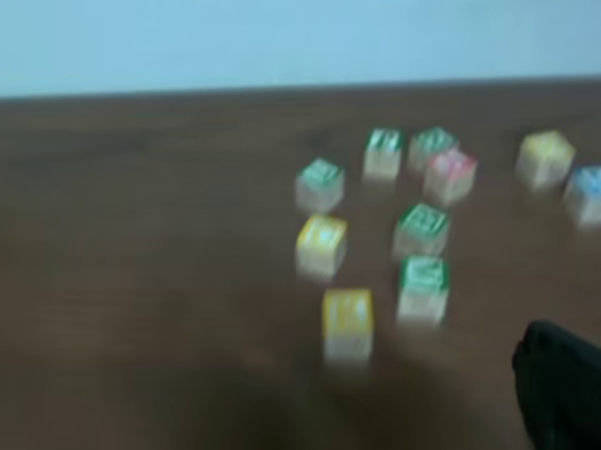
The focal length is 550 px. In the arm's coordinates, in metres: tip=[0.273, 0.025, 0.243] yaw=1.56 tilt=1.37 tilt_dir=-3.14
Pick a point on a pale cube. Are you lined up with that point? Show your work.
Pale cube: pixel (349, 302)
Where the gripper would land, going straight down: below the image
Offset right in the image: about 0.048 m
Offset up in the image: about 0.173 m
Image right, in the arm's axes = (cos(yaw), sin(yaw)) = (cos(1.56), sin(1.56)) = (0.011, 1.000)
Image up, in the arm's axes = (-sin(yaw), cos(yaw)) = (-1.000, 0.011)
Move = offset right * image right + offset up * image up = 0.048 * (0.011, 1.000) + 0.173 * (-1.000, 0.011) = (-0.172, 0.050) m
New position = tip + move = (0.273, 0.025) + (-0.172, 0.050) = (0.101, 0.075) m
Length of the move = sqrt((-0.172)^2 + 0.050^2) = 0.179 m
Lined up (within 0.02 m)? 0.179 >= 0.02, so no
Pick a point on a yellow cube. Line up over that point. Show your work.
Yellow cube: pixel (322, 236)
Where the gripper would land, going straight down: below the image
Offset right in the image: about 0.036 m
Offset up in the image: about 0.233 m
Image right, in the arm's axes = (cos(yaw), sin(yaw)) = (cos(1.56), sin(1.56)) = (0.011, 1.000)
Image up, in the arm's axes = (-sin(yaw), cos(yaw)) = (-1.000, 0.011)
Move = offset right * image right + offset up * image up = 0.036 * (0.011, 1.000) + 0.233 * (-1.000, 0.011) = (-0.233, 0.039) m
New position = tip + move = (0.273, 0.025) + (-0.233, 0.039) = (0.040, 0.064) m
Length of the move = sqrt((-0.233)^2 + 0.039^2) = 0.236 m
Lined up before the move (within 0.02 m)? 0.236 >= 0.02, so no
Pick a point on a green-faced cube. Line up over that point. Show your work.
Green-faced cube: pixel (319, 182)
Where the gripper would land, going straight down: below the image
Offset right in the image: about 0.040 m
Offset up in the image: about 0.292 m
Image right, in the arm's axes = (cos(yaw), sin(yaw)) = (cos(1.56), sin(1.56)) = (0.011, 1.000)
Image up, in the arm's axes = (-sin(yaw), cos(yaw)) = (-1.000, 0.011)
Move = offset right * image right + offset up * image up = 0.040 * (0.011, 1.000) + 0.292 * (-1.000, 0.011) = (-0.292, 0.043) m
New position = tip + move = (0.273, 0.025) + (-0.292, 0.043) = (-0.019, 0.068) m
Length of the move = sqrt((-0.292)^2 + 0.043^2) = 0.295 m
Lined up before the move (within 0.02 m)? 0.295 >= 0.02, so no
